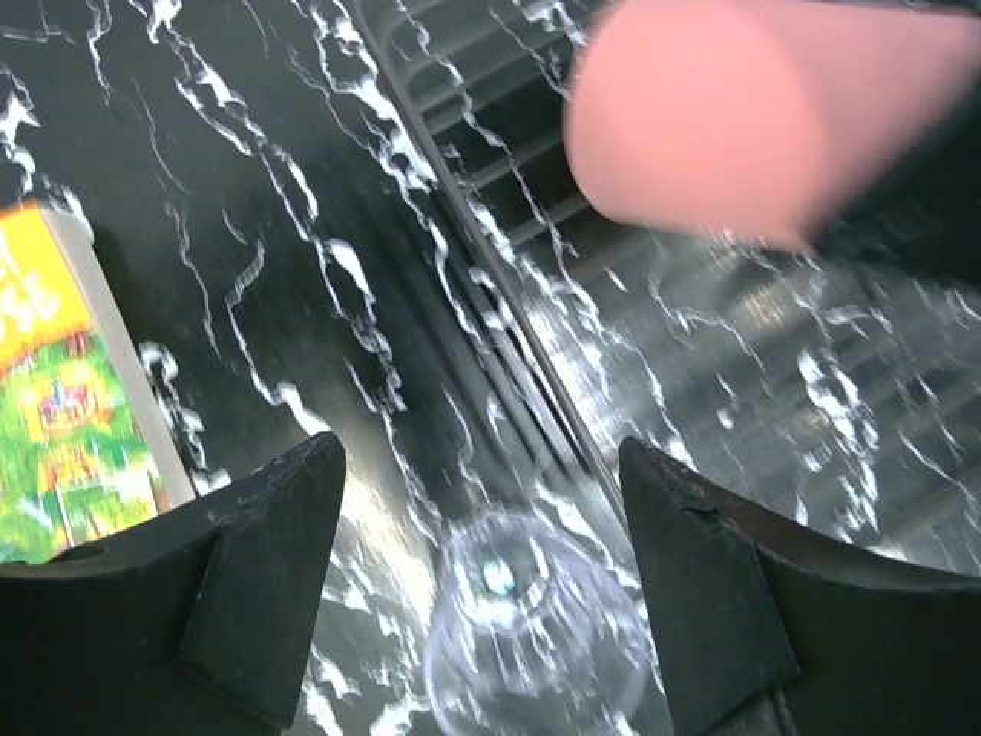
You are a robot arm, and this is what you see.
Does reaching the orange-green booklet mean moving the hand left or right?
=> left
If the hand keeps moving straight where it points, how far until the fingertips are level with the orange-green booklet in cm?
=> 5.2 centimetres
